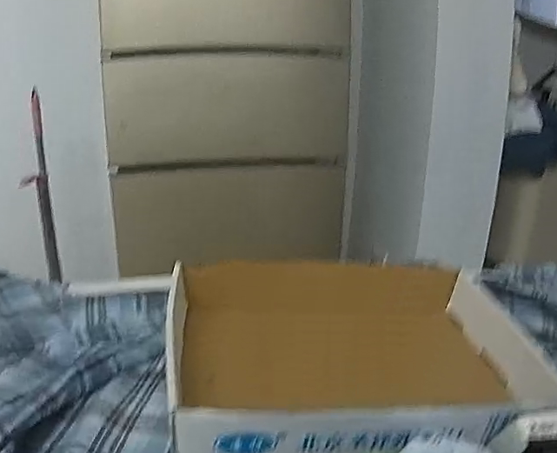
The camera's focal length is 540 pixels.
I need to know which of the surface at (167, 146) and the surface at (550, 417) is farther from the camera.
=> The surface at (167, 146).
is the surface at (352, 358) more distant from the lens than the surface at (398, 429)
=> Yes.
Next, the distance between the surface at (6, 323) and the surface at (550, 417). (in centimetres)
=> About 37.6 centimeters.
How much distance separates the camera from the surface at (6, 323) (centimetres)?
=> About 36.6 centimeters.
